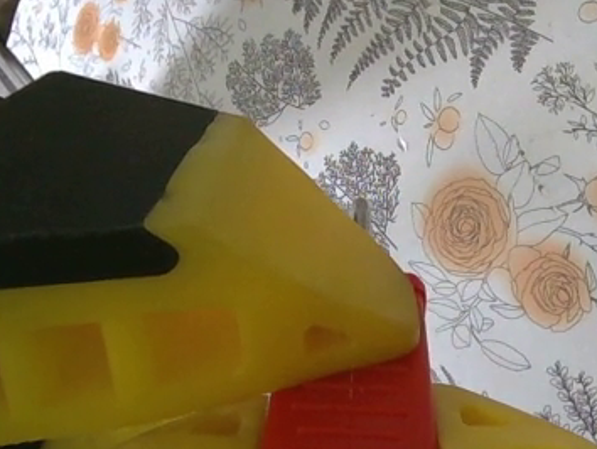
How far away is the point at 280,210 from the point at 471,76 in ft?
0.642

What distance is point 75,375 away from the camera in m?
0.073

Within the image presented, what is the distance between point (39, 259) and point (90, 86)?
0.139 feet

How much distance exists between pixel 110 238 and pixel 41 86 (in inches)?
1.68

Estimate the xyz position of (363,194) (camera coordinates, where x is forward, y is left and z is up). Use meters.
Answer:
(0.293, -0.029, 0.013)

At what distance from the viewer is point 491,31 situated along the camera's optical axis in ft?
0.819

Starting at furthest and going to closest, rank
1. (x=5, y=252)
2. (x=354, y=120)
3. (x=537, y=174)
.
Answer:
(x=354, y=120)
(x=537, y=174)
(x=5, y=252)

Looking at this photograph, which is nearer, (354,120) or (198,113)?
(198,113)

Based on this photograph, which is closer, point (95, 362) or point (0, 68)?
point (95, 362)

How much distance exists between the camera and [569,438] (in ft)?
0.249

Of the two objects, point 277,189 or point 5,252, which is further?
point 277,189

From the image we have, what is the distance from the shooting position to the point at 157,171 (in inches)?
3.03

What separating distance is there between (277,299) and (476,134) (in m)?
0.198

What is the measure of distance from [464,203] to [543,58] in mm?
62

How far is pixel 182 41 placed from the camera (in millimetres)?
402

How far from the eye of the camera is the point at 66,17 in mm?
521

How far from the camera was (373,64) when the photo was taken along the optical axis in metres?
0.292

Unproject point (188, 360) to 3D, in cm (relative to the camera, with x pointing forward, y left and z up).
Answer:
(7.7, 1.2, -1.5)

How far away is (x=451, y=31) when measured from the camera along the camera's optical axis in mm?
263

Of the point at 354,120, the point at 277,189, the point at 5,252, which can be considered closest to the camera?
the point at 5,252

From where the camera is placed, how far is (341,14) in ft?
1.011

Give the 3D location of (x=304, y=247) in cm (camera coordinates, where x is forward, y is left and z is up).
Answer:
(8.0, -0.1, -0.3)

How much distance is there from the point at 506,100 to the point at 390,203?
67 mm
